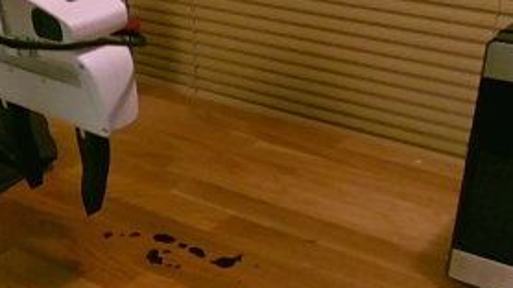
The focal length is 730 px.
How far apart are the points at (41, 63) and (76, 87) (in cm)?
4.6
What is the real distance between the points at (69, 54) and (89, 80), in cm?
2.5
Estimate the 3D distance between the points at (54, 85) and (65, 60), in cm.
3.4
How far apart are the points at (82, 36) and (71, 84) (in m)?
0.055
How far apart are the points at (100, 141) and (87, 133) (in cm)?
1.7
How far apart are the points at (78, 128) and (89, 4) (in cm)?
10.8
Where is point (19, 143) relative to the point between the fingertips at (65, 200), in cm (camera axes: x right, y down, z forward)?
-4.1, -5.4, -1.3
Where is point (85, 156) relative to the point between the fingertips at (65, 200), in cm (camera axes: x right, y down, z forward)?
3.4, -3.4, -7.2
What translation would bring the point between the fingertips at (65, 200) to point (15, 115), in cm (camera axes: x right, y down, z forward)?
-4.0, -7.7, -3.0
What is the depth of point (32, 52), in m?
0.612
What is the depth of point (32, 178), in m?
0.723
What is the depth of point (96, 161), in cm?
64.9
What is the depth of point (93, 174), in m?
0.654
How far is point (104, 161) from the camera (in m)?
0.657
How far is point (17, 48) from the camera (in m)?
0.602
